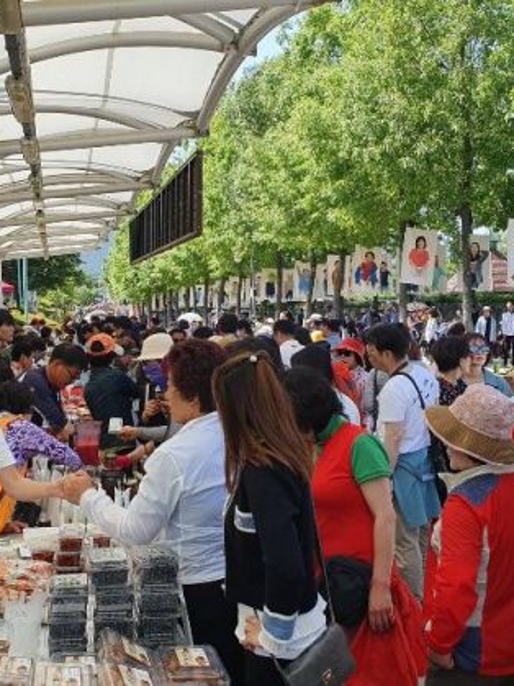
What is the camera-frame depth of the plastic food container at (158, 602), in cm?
372.7
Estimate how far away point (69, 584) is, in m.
3.734
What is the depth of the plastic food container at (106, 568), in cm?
376.0
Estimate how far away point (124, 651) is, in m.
3.568
